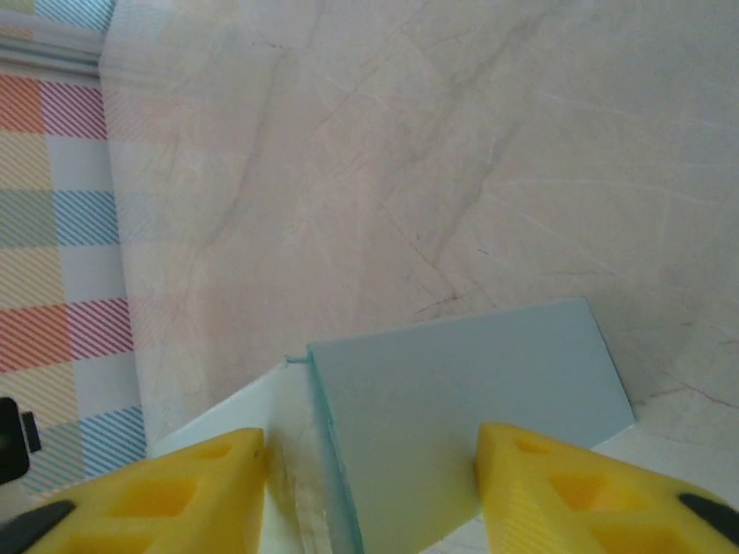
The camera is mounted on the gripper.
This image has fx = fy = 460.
Question: Checking: how far is the spot at pixel (338, 314) from my camera right now?
Answer: 248 millimetres.

Question: closer to camera: the spot at pixel (342, 454) or the spot at pixel (721, 305)?
Answer: The spot at pixel (342, 454).

Question: Please report the distance between the lens and the spot at pixel (400, 345).
Answer: 101 millimetres.

Question: I'd like the distance from the camera to the spot at pixel (260, 297).
Answer: 322 millimetres.

